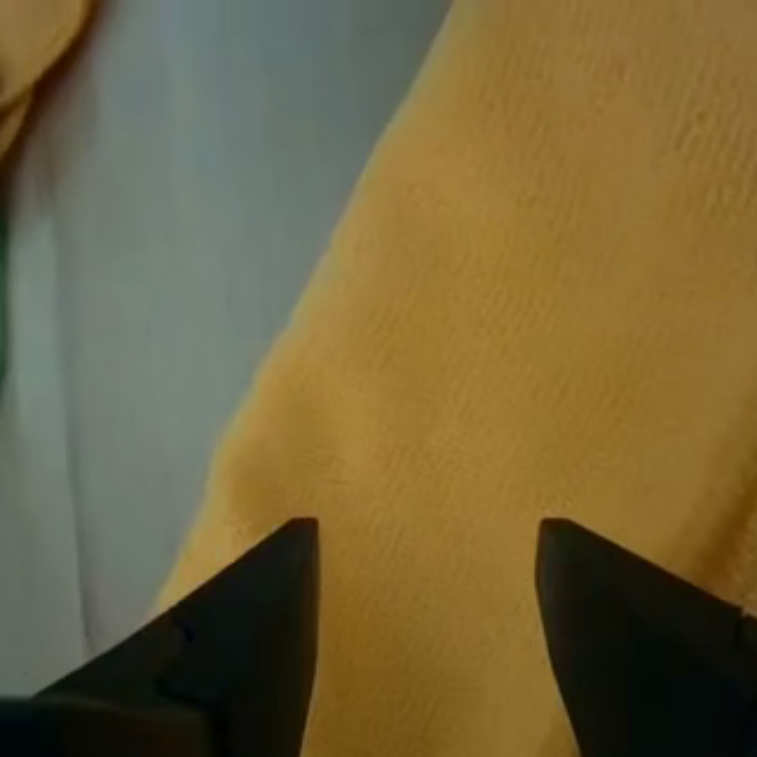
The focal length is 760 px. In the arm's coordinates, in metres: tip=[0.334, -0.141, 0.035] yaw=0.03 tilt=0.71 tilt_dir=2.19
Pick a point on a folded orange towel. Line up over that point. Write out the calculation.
Folded orange towel: at (554, 308)
Going straight down, the gripper lands at: (483, 566)
Error right in the picture ≈ 0.016 m
Error up in the picture ≈ 0.041 m
Picture right, in the arm's axes = (cos(yaw), sin(yaw)) = (cos(0.03), sin(0.03)) = (1.000, 0.030)
Picture up, in the arm's axes = (-sin(yaw), cos(yaw)) = (-0.030, 1.000)
Move = error right × picture right + error up × picture up = 0.016 × (1.000, 0.030) + 0.041 × (-0.030, 1.000) = (0.015, 0.041) m
Target = tip + move = (0.334, -0.141) + (0.015, 0.041) = (0.349, -0.100) m
Length of the move = √(0.015² + 0.041²) = 0.044 m
Lined up before the move (within 0.02 m)? 0.044 ≥ 0.02, so no
